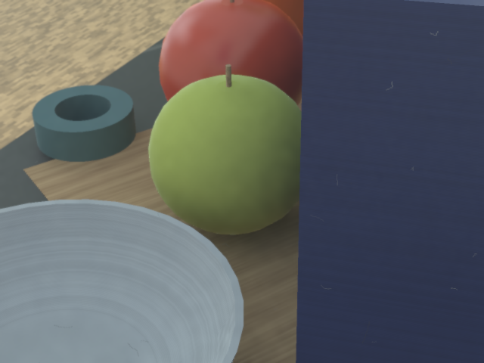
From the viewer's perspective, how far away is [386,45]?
0.657 feet

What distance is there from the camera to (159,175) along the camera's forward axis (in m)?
0.37

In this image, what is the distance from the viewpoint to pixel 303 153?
0.22 metres

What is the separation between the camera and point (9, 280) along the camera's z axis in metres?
0.35

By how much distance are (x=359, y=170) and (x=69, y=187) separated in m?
0.25

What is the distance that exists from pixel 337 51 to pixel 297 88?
24.4 cm

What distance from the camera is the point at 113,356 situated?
12.90 inches

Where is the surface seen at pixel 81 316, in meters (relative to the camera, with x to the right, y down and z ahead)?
(-0.068, 0.057, 0.347)

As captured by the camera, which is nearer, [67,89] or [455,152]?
[455,152]

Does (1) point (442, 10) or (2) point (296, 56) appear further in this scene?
(2) point (296, 56)

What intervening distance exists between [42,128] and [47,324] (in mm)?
146

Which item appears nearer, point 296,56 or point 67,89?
point 296,56

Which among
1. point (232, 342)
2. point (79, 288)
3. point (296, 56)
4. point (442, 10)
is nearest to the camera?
point (442, 10)

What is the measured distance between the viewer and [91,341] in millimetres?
335

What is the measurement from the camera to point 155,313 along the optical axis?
1.118 feet

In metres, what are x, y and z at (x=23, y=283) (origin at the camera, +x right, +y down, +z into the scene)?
(-0.094, 0.044, 0.354)

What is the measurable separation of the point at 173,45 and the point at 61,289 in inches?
6.00

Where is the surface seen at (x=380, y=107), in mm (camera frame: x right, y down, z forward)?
(35, -19, 209)

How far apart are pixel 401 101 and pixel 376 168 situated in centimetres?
2.1

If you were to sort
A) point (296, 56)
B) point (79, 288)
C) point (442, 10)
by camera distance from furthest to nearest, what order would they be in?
point (296, 56), point (79, 288), point (442, 10)

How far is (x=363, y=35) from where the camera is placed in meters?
0.20

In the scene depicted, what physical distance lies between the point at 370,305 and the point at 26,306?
16.8 centimetres

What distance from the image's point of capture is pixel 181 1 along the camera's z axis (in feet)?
10.71
